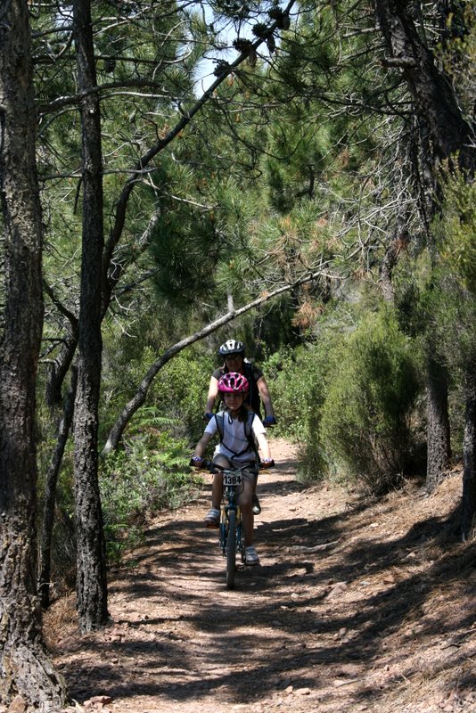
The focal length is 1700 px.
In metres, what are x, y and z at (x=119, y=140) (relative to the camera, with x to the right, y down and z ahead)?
(-1.30, -2.39, 18.73)

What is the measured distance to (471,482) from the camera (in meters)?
13.7

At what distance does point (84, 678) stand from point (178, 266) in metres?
9.10

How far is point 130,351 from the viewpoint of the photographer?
3597 centimetres

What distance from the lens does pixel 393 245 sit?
19.5 metres

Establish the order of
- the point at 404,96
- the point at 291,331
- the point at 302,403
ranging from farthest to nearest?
the point at 291,331 → the point at 302,403 → the point at 404,96

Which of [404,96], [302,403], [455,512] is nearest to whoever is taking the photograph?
[455,512]

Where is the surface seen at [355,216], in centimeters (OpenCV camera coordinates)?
(128, -153, 1847)

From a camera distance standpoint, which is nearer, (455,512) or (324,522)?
(455,512)

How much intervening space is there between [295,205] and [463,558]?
11859mm

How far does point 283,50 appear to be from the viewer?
16094mm

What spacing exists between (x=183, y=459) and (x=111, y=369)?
39.1ft

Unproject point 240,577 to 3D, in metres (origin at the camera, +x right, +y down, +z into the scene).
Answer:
(0.02, 2.15, 16.50)

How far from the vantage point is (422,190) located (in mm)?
15398

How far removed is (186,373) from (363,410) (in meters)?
12.2

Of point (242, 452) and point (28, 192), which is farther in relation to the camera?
point (242, 452)

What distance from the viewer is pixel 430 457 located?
61.1 feet

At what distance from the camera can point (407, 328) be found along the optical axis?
1680cm

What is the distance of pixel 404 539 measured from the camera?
1628 cm

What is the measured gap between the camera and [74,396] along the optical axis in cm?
1617

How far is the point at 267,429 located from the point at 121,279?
723 inches

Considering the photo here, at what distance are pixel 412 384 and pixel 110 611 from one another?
6787mm
